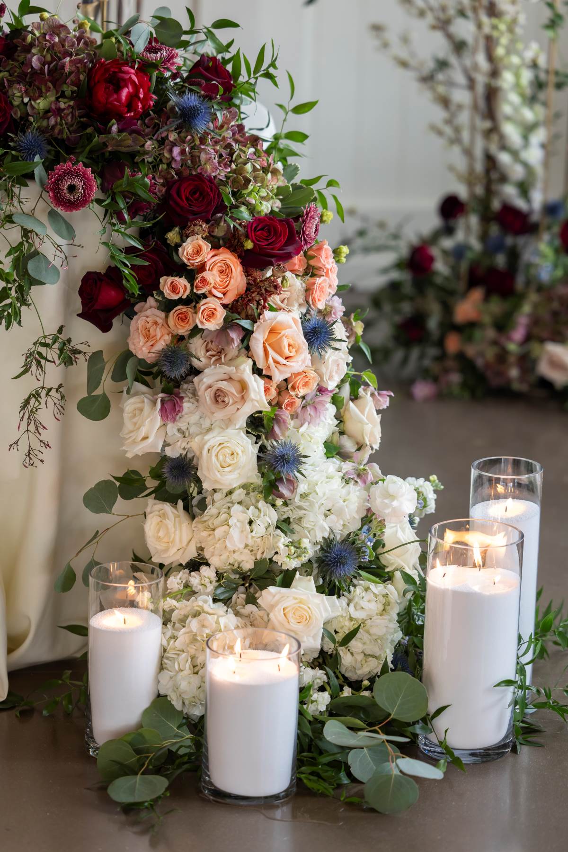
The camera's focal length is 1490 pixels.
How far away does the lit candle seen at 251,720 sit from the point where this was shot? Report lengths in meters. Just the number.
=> 1.52
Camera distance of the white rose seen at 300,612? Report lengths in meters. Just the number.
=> 1.65
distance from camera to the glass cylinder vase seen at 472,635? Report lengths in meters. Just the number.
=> 1.61
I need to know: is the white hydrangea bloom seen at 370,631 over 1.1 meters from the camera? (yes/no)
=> Yes
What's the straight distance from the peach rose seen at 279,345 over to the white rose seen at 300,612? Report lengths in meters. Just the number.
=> 0.30
